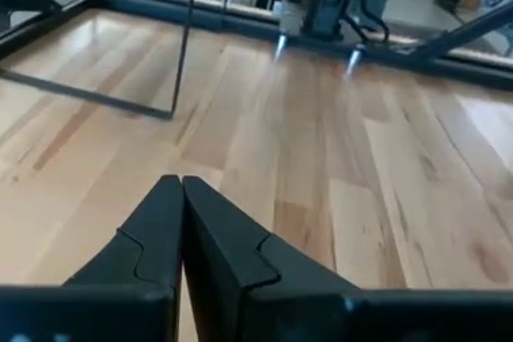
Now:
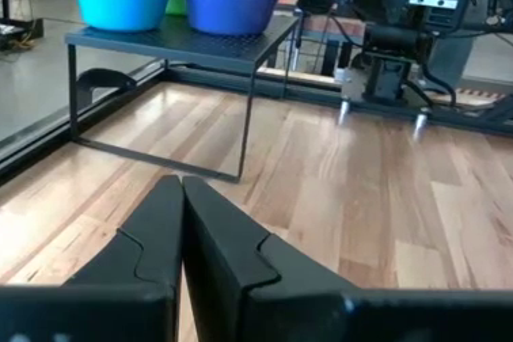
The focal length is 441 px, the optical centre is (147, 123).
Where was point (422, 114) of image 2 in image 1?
[357, 51]
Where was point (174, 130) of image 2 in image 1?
[102, 62]
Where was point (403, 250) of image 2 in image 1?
[337, 189]
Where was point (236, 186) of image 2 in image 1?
[168, 123]
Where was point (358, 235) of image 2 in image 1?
[294, 174]
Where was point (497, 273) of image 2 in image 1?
[424, 209]
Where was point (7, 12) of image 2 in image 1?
out of view
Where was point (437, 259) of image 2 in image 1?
[369, 198]
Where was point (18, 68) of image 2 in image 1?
out of view
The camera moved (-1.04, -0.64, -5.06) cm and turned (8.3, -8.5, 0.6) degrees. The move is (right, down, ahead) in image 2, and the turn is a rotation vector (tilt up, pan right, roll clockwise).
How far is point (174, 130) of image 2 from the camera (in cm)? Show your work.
In image 1: (102, 62)
Lens distortion: small
With the camera's turn undone = (102, 62) rotated by (-8.3, 8.5, -0.6) degrees = (168, 127)
Parallax in x = 168 − 174 = -6 px, too small to triangulate
Estimated depth ≈ 60.1 cm
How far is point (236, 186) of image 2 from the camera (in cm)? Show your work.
In image 1: (168, 123)
Lens distortion: small
With the camera's turn undone = (168, 123) rotated by (-8.3, 8.5, -0.6) degrees = (236, 187)
Parallax in y = 187 − 186 = 1 px, too small to triangulate
Estimated depth ≈ 47.2 cm
